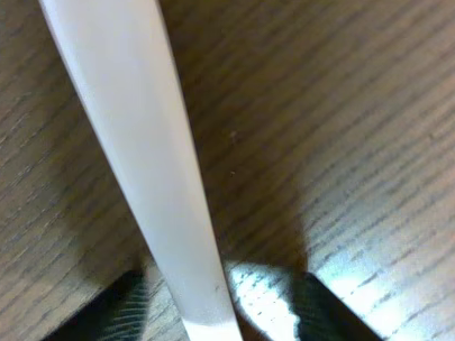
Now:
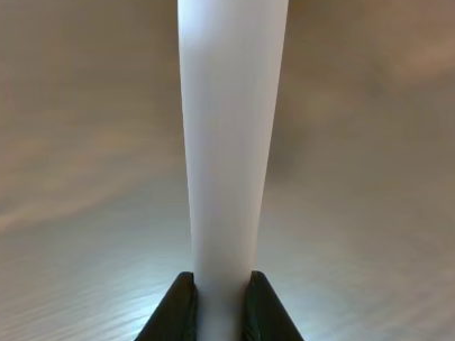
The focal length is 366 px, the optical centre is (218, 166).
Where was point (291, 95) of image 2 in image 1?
out of view
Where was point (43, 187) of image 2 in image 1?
out of view
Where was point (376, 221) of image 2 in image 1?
[28, 325]
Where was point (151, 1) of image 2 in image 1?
out of view
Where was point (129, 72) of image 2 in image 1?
out of view
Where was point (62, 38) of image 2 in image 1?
out of view
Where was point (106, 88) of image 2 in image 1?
out of view
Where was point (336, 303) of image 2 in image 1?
out of view
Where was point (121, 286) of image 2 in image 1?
out of view
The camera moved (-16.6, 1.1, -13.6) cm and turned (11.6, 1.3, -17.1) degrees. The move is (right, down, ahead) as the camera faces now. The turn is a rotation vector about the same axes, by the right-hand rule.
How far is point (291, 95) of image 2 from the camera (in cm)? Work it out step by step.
Match in image 1: out of view, so can't triangulate
Depth ≈ 22.1 cm
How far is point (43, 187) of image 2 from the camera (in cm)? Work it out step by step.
Match in image 1: out of view, so can't triangulate
Depth ≈ 23.4 cm
